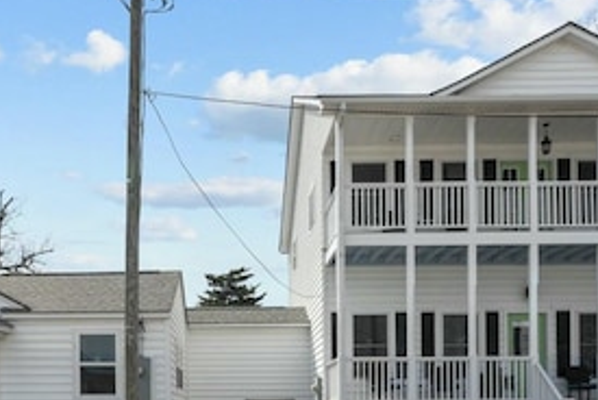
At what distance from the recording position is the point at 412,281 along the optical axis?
18057 mm

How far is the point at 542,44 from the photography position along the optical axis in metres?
19.7

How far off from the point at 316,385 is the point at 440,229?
19.9ft

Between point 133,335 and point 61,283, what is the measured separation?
8.92 m

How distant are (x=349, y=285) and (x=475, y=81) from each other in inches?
200

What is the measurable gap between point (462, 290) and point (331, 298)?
288 cm

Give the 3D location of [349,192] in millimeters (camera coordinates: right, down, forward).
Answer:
(937, -124, 18335)

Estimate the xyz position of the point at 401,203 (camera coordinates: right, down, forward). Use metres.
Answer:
(2.14, 0.10, 20.42)

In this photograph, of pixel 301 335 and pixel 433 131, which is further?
pixel 301 335

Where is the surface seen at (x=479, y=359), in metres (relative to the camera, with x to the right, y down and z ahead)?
(3.39, 3.03, 18.04)

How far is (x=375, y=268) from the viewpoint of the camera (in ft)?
68.7

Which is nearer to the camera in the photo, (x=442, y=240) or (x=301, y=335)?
(x=442, y=240)

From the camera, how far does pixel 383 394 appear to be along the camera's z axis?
18383mm

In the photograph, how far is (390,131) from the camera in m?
20.2

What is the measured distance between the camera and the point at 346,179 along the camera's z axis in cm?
1836

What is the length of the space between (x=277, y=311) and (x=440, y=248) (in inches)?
312

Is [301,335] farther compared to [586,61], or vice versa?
[301,335]

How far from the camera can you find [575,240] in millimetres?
18528

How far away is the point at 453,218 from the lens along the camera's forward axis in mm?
19632

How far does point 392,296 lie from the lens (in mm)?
21001

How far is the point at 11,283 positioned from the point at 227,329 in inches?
236
